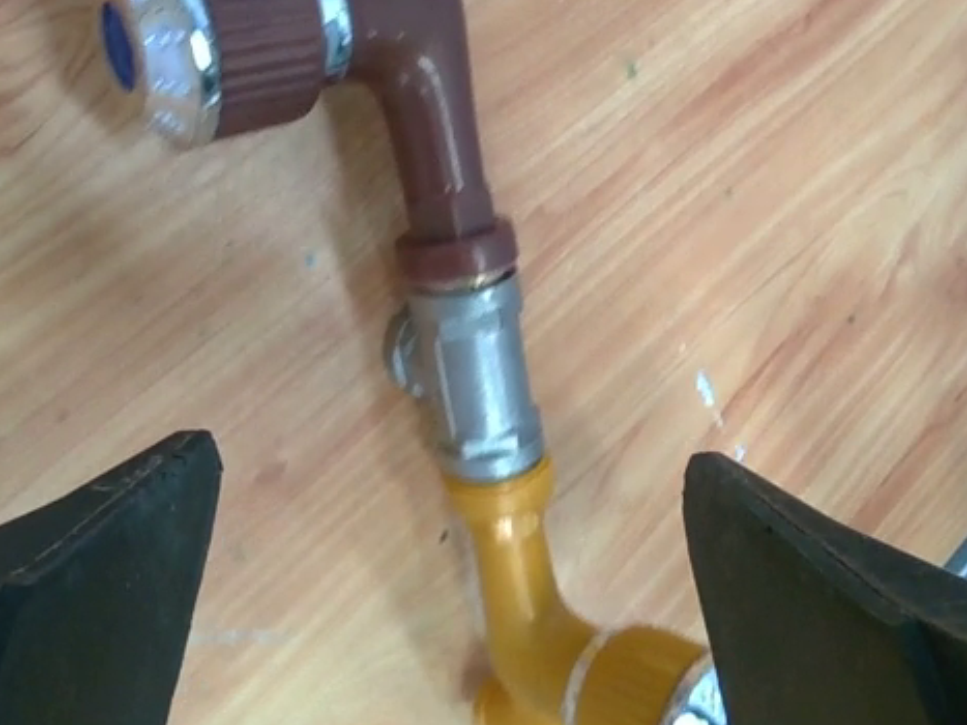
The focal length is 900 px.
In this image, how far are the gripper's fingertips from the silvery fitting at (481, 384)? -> 0.052 m.
